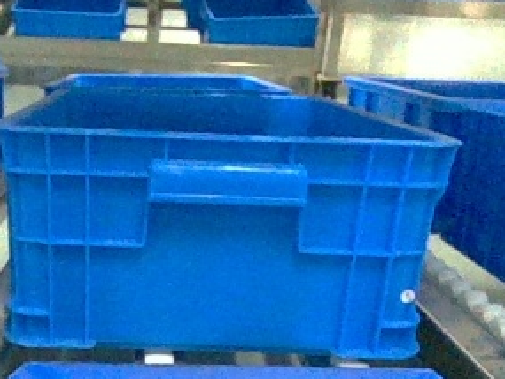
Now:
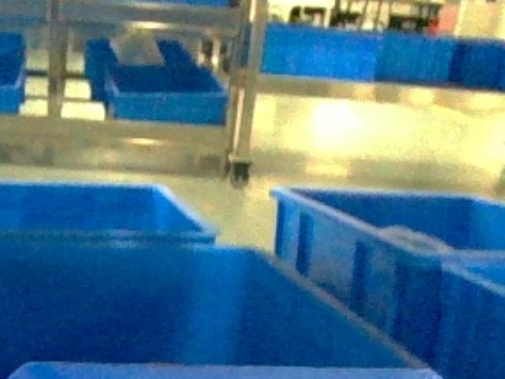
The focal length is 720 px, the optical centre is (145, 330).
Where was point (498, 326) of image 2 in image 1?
[498, 142]
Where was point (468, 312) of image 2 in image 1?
[481, 138]
